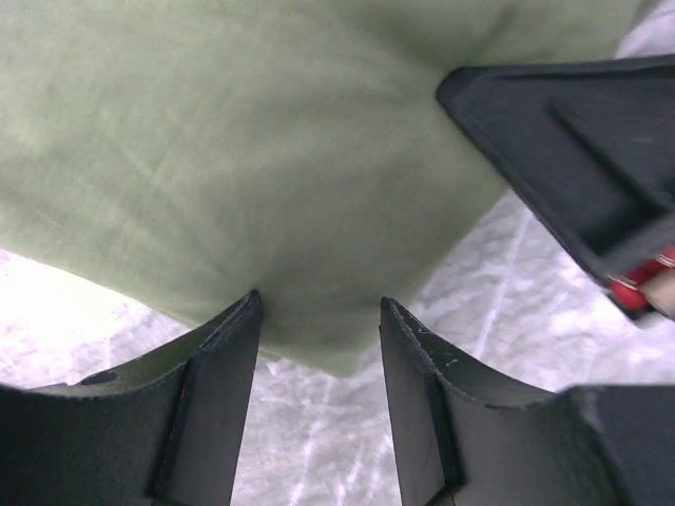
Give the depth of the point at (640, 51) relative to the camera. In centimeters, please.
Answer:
About 17.2 cm
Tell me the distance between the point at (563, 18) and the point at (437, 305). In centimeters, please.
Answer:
About 12.6 cm
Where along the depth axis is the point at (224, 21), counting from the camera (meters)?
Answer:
About 0.127 m
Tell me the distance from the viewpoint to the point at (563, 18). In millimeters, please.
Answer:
About 147 mm
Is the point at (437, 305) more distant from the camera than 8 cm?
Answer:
Yes
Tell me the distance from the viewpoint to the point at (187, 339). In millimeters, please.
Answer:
About 99 mm
